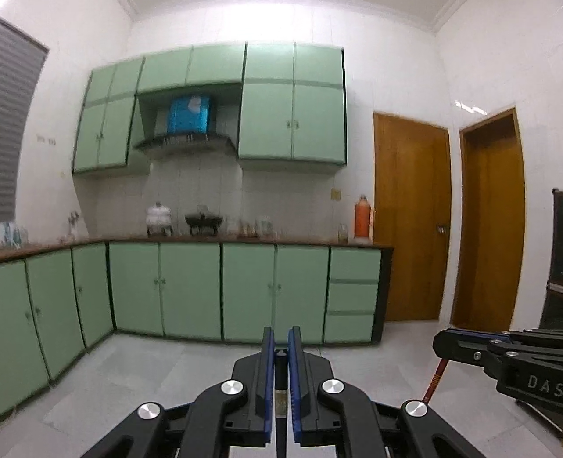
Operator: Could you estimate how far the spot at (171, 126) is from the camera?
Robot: 6.5 ft
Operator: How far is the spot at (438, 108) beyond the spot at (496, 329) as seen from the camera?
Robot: 2.1 ft
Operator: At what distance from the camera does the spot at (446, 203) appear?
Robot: 7.8 ft
